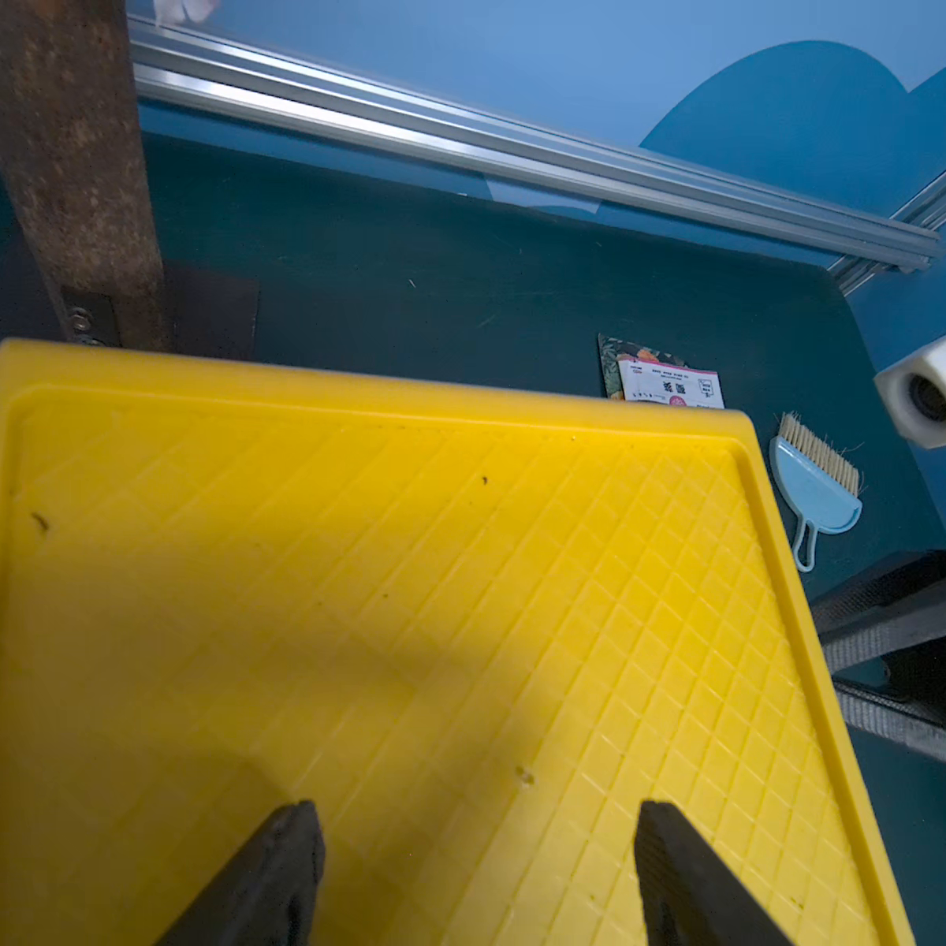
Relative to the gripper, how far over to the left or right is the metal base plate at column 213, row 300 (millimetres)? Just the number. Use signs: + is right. -176
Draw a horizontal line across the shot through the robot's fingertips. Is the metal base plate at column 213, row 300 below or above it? above
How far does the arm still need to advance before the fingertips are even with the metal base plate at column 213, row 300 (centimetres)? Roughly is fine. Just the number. 30
